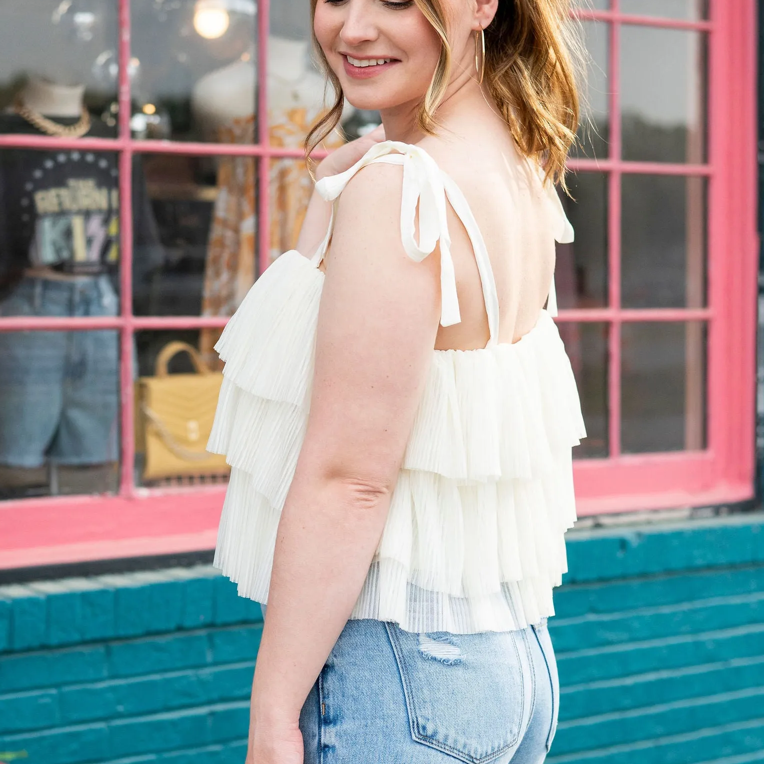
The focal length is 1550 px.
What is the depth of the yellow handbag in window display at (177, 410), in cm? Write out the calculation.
Edge pixels: (174, 341), (185, 476)
True size ≈ 32.1 cm
Size in pixels = √((185 - 174)² + (476 - 341)²) = 135 px
Depth = focal length × true size / size in pixels = 1550 × 32.1 / 135 = 368.6 cm
